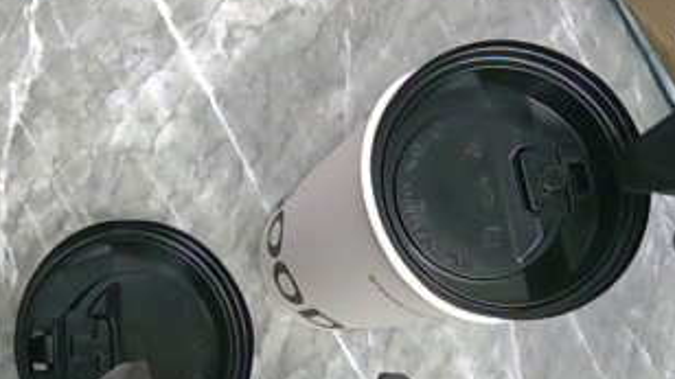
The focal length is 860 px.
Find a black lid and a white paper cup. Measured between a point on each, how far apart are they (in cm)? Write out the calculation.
Black lid: pixel (130, 292), depth ≈ 33.2 cm
White paper cup: pixel (349, 261), depth ≈ 28.8 cm
Offset across the image ≈ 8.2 cm
Depth offset = 33.2 - 28.8 = 4.4 cm
Total distance = sqrt(offset across the image^2 + depth offset^2) = sqrt(8.2^2 + 4.4^2) = 9.3 cm
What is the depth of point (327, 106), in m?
0.397
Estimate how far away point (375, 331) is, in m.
0.384
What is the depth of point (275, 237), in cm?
35.3
